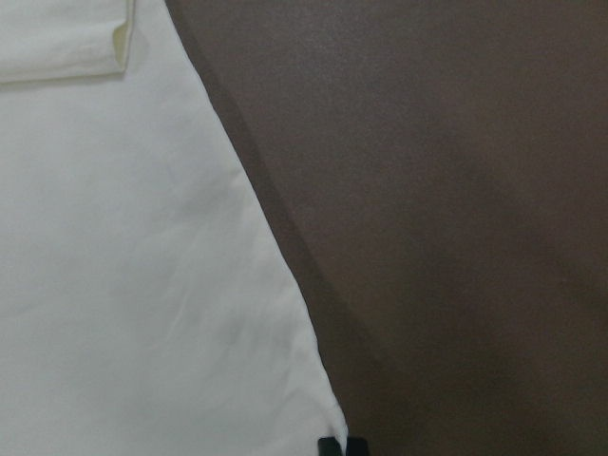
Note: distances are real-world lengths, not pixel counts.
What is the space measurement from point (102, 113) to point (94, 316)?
9.9cm

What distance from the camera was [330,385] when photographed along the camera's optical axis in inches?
6.61

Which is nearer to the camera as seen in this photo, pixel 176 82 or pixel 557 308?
pixel 557 308

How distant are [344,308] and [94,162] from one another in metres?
0.138

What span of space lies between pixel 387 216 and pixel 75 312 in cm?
14.2

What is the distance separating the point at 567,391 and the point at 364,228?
0.094 metres

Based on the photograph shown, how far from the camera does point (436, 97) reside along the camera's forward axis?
193mm

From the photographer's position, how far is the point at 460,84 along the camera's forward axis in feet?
0.634

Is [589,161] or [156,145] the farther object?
[156,145]

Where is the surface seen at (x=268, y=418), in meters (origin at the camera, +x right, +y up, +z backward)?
(-0.014, -0.074, -0.170)

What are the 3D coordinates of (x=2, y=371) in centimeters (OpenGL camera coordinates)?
(-13.3, -6.4, -19.2)

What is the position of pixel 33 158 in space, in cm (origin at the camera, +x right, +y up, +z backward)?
(-13.5, 3.4, -21.8)

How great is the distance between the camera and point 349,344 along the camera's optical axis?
17.2 cm

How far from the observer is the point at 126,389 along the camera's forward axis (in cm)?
18.1

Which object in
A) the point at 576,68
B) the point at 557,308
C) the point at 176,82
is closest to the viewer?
the point at 557,308

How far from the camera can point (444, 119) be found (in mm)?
190

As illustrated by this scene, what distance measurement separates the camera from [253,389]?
17.4cm

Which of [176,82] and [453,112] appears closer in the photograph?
[453,112]

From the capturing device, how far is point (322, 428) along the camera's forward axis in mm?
165

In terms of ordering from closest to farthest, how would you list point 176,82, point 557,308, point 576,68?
point 557,308
point 576,68
point 176,82

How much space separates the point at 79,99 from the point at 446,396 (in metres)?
0.218

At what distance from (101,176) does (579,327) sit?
212 millimetres

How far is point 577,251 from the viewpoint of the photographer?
168 millimetres
